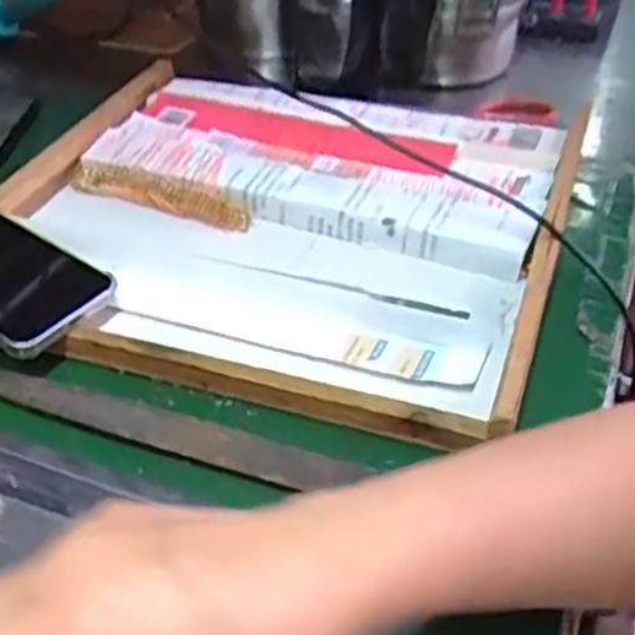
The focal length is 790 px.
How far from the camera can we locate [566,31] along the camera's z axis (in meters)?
0.941

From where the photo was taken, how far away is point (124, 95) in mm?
673

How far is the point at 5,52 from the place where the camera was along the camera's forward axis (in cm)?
82.7

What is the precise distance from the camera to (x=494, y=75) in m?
0.803

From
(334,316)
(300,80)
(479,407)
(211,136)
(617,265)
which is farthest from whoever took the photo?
(300,80)

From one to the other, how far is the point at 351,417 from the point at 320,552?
178 millimetres

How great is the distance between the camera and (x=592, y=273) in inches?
19.42

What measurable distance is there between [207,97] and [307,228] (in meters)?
0.192

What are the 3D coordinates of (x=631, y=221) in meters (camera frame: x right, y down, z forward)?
(0.221, -0.067, 0.572)

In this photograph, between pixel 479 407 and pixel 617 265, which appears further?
pixel 617 265

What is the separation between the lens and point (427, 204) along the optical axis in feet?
1.716

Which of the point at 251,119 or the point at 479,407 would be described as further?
the point at 251,119

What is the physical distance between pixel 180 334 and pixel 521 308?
0.646ft

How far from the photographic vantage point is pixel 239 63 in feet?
2.703

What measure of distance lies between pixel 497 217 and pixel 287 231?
0.140 m

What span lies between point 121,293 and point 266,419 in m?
0.153

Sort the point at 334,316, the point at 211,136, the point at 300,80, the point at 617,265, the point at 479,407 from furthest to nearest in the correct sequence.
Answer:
the point at 300,80 → the point at 211,136 → the point at 617,265 → the point at 334,316 → the point at 479,407

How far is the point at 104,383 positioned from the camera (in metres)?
0.436

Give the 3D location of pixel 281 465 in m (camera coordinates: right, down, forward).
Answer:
(-0.017, 0.071, 0.373)

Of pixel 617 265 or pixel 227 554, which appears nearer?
pixel 227 554

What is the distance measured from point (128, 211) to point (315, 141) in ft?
0.510

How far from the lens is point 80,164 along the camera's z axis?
599 mm

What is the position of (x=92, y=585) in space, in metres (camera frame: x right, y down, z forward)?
(-0.055, 0.065, 0.187)
